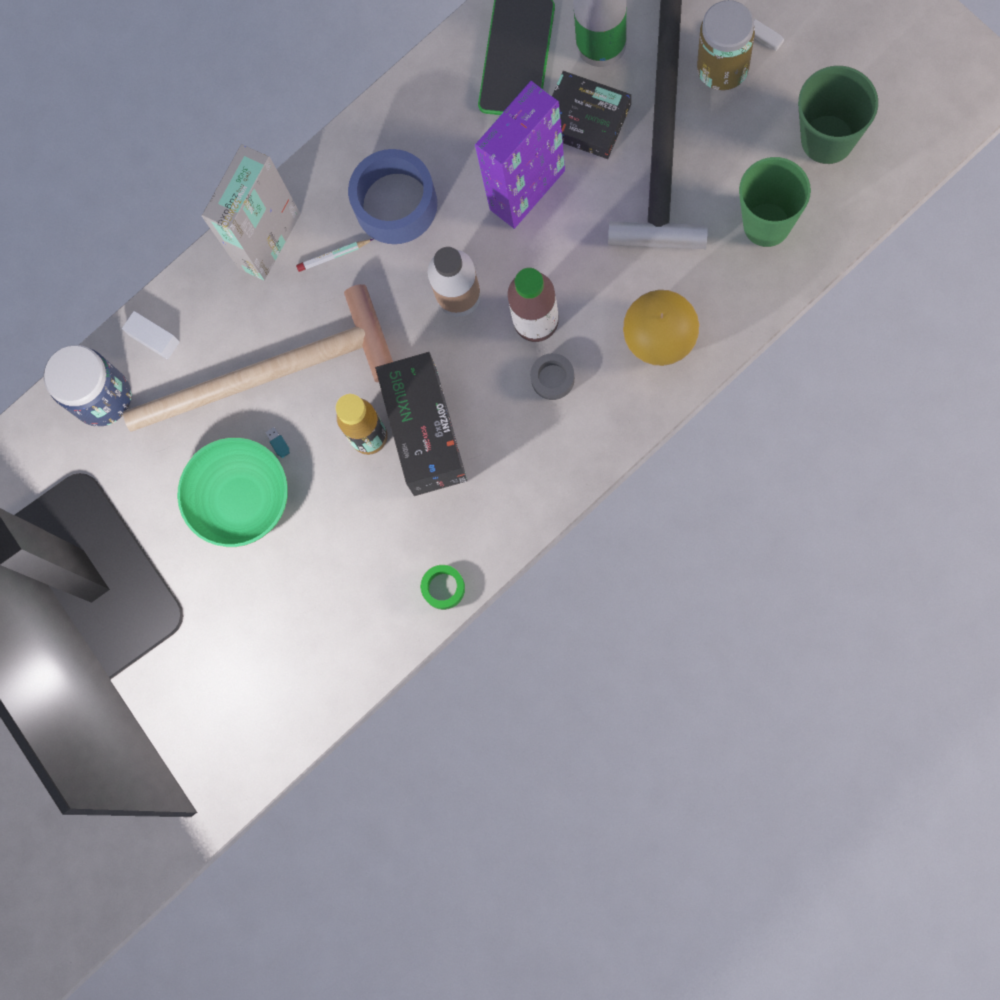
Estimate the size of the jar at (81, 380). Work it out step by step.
Physical span ≈ 10.3 cm
Edges: (50, 357), (122, 411)
Span in the image = √((122 − 50)² + (411 − 357)²) = 90 px
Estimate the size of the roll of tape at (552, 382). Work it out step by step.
Physical span ≈ 5.2 cm
Edges: (552, 353), (552, 399)
Span in the image = 399 − 353 = 46 px
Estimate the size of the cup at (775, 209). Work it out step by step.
Physical span ≈ 9.9 cm
Edges: (775, 157), (775, 245)
Span in the image = 245 − 157 = 88 px
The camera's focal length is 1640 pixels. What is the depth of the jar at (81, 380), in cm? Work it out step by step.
Distance = focal length × physical span / span in the image = 1640 × 10.3 / 90 = 187.7 cm
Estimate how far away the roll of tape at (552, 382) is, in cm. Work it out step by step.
Distance = focal length × physical span / span in the image = 1640 × 5.2 / 46 = 185.4 cm
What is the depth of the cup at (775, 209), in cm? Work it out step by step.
Distance = focal length × physical span / span in the image = 1640 × 9.9 / 88 = 184.5 cm
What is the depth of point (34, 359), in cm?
281.3
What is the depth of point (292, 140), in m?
2.855
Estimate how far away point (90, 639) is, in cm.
181.2
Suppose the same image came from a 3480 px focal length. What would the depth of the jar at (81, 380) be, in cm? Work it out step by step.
Distance = focal length × physical span / span in the image = 3480 × 10.3 / 90 = 398.3 cm
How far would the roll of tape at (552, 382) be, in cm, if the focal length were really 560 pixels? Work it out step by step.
Distance = focal length × physical span / span in the image = 560 × 5.2 / 46 = 63.3 cm
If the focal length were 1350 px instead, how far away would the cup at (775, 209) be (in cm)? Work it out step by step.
Distance = focal length × physical span / span in the image = 1350 × 9.9 / 88 = 151.9 cm
